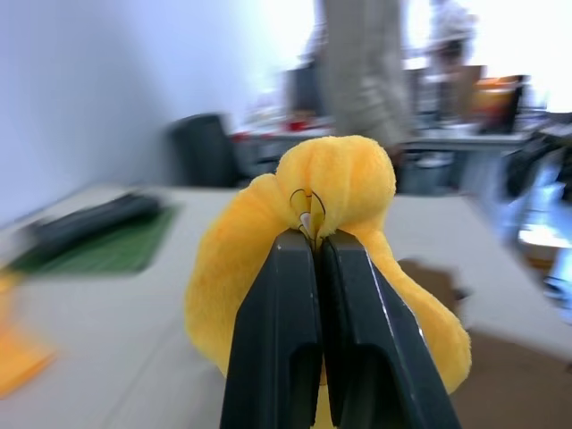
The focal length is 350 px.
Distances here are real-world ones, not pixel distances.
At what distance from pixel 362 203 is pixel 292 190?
0.020 metres

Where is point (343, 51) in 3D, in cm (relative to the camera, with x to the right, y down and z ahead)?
(15.0, -42.6, 90.8)

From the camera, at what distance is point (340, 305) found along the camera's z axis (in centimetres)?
6.5

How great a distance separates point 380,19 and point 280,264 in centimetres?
97.5

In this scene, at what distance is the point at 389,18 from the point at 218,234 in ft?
3.150

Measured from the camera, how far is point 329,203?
0.094 meters

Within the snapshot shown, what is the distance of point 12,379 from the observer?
1.012 feet

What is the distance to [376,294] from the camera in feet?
0.218

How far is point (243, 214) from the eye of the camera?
11.0 centimetres

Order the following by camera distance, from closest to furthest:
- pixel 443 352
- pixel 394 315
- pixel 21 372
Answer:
pixel 394 315 → pixel 443 352 → pixel 21 372

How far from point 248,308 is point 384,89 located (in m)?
0.979

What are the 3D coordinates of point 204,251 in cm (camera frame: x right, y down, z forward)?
(-2.6, 1.2, 11.4)

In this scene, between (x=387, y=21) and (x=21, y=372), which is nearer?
(x=21, y=372)

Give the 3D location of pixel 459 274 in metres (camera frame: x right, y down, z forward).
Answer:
(0.221, 0.075, 0.444)

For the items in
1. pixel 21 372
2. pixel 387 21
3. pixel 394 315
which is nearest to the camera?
pixel 394 315

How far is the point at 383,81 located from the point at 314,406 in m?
0.982

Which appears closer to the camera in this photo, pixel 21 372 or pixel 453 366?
pixel 453 366

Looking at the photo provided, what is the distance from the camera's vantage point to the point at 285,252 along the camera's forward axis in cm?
7.5

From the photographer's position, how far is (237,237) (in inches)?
4.30

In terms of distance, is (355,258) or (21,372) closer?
(355,258)

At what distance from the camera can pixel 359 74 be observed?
3.009 ft

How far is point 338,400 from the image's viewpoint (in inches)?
2.62

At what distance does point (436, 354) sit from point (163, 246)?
0.515m
